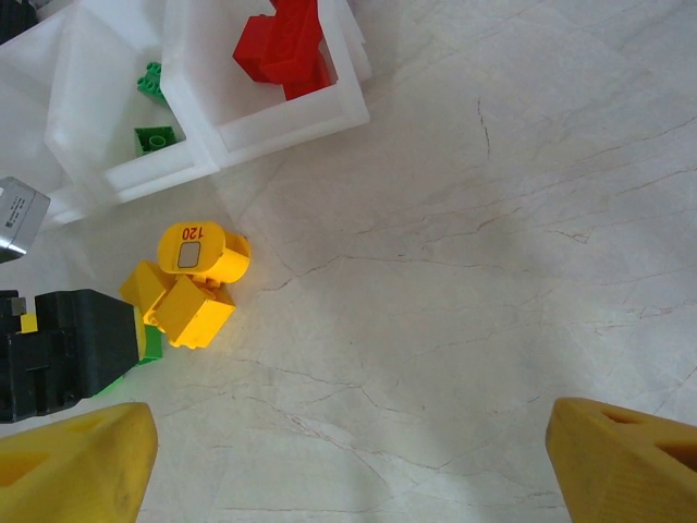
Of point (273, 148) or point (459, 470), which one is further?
point (273, 148)

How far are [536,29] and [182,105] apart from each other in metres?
0.24

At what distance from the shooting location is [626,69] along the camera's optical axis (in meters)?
0.25

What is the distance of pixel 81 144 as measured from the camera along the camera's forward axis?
33.1 cm

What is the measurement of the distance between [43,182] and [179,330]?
0.865 feet

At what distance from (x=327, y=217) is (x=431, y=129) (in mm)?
93

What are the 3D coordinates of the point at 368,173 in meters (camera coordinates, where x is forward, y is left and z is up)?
(0.299, -0.018, 0.062)

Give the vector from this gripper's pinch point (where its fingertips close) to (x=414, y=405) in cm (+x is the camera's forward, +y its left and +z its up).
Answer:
(15.3, -3.9, -4.7)

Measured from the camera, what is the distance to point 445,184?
0.27m

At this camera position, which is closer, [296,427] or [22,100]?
[296,427]

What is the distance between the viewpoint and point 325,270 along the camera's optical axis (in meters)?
0.29

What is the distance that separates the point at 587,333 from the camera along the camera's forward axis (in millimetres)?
220

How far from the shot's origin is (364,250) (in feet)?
0.93

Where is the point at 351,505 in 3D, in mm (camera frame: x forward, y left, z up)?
(245, -4, -140)

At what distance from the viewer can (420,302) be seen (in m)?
0.26

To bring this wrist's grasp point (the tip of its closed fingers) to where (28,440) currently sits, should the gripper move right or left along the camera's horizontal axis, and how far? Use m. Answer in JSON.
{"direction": "left", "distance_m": 0.055}

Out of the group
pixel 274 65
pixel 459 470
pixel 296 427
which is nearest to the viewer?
pixel 459 470

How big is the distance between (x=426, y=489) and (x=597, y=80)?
0.26 meters

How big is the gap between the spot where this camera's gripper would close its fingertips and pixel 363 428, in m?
0.17

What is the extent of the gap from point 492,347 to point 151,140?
31.6 centimetres

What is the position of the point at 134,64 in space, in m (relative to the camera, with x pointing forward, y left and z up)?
(0.408, 0.201, 0.191)

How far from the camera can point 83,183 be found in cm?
34.5

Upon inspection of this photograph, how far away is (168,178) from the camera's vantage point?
0.33 metres

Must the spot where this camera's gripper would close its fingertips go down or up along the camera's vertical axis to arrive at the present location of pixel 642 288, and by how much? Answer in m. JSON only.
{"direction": "up", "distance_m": 0.022}

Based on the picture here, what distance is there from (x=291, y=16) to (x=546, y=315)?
0.26 meters

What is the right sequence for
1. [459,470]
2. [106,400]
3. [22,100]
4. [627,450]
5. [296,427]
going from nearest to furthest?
[627,450] < [459,470] < [296,427] < [106,400] < [22,100]

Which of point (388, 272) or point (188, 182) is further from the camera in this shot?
point (188, 182)
